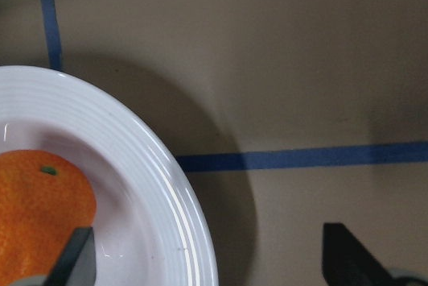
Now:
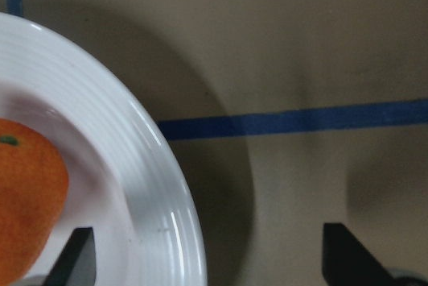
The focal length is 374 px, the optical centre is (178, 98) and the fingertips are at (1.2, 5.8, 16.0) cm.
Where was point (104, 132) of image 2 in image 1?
[132, 165]
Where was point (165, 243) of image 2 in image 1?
[184, 261]
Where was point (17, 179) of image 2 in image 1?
[54, 203]
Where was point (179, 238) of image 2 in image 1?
[195, 256]
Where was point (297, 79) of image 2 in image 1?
[291, 124]
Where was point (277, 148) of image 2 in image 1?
[276, 181]
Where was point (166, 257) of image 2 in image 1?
[185, 272]
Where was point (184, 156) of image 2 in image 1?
[198, 185]
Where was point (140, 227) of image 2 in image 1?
[162, 246]
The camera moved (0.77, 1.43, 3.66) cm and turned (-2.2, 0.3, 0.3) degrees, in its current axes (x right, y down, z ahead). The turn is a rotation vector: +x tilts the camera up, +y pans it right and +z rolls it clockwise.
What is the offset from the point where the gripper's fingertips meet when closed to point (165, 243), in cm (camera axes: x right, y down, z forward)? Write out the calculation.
Match in image 1: (184, 261)
Lens distortion: small
With the camera's turn undone = (184, 261) rotated by (2.2, -0.3, -0.3) degrees = (183, 244)
Parallax in x = 183 - 165 = 18 px
Pixels from centre = 183 - 178 = 5 px
Depth = (focal length * move right - pixels from centre * move ahead) / parallax = (374 * 0.77 - 5 * 3.66) / 18 = (287.98 - 18.3) / 18 = 269.68 / 18 = 15.0 cm
Right of the camera = (x - centre x) * depth / focal length = (165 - 178) * 15.0 / 374 = -0.5 cm
Down from the camera = (y - centre y) * depth / focal length = (243 - 98) * 15.0 / 374 = 5.8 cm
Offset = (right, down, depth) - fingertips = (-0.5, 5.8, 15.0) - (1.2, 5.8, 16.0) = (-1.7, 0.0, -1.0) cm
Between the fingers? yes
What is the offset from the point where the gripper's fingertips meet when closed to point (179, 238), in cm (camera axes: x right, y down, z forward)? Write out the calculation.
Match in image 1: (195, 256)
Lens distortion: small
With the camera's turn undone = (195, 256) rotated by (2.2, -0.3, -0.3) degrees = (194, 239)
Parallax in x = 194 - 179 = 15 px
Pixels from centre = 194 - 178 = 16 px
Depth = (focal length * move right - pixels from centre * move ahead) / parallax = (374 * 0.77 - 16 * 3.66) / 15 = (287.98 - 58.56) / 15 = 229.42 / 15 = 15.3 cm
Right of the camera = (x - centre x) * depth / focal length = (179 - 178) * 15.3 / 374 = 0.0 cm
Down from the camera = (y - centre y) * depth / focal length = (238 - 98) * 15.3 / 374 = 5.7 cm
Offset = (right, down, depth) - fingertips = (0.0, 5.7, 15.3) - (1.2, 5.8, 16.0) = (-1.2, -0.1, -0.7) cm
Between the fingers? yes
